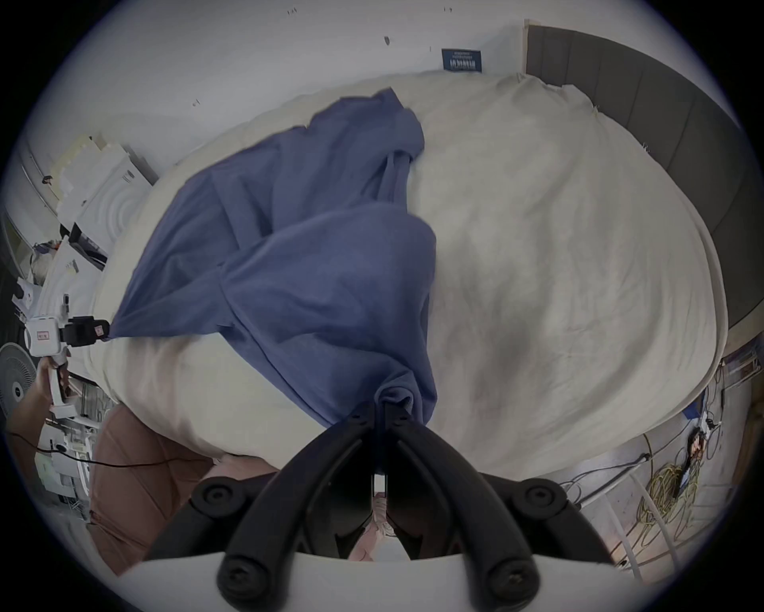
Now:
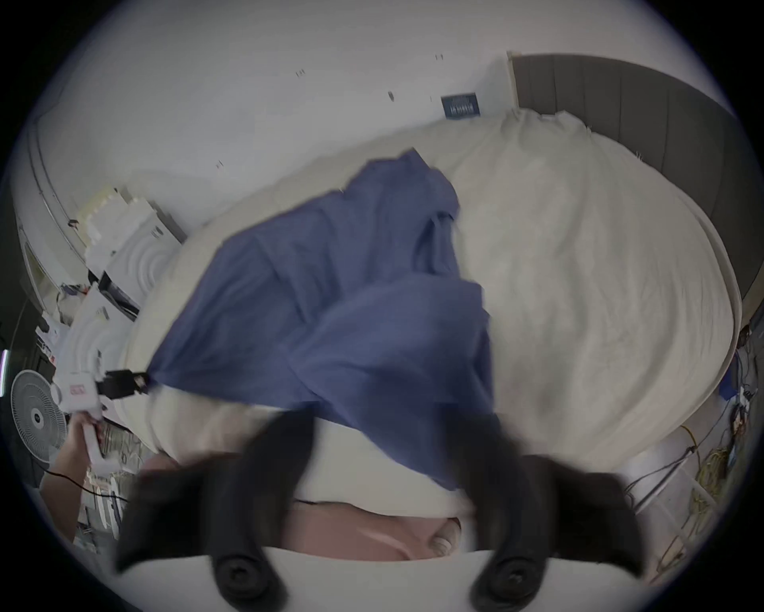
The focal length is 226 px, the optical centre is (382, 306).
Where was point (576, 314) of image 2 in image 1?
[540, 284]
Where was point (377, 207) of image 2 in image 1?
[334, 143]
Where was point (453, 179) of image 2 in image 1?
[424, 119]
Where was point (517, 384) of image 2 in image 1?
[449, 355]
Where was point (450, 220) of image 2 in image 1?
[408, 160]
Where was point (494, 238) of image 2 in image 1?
[456, 184]
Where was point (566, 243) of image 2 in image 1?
[542, 204]
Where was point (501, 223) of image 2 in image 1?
[468, 170]
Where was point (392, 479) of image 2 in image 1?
[298, 442]
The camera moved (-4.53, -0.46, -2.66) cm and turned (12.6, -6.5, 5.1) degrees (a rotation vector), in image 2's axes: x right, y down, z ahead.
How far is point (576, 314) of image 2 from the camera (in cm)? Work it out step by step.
Match in image 1: (540, 284)
Lens distortion: too large to triangulate
Depth by eye ≈ 16.4 cm
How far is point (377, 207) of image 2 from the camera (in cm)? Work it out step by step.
Match in image 1: (334, 143)
Lens distortion: too large to triangulate
Depth by eye ≈ 33.8 cm
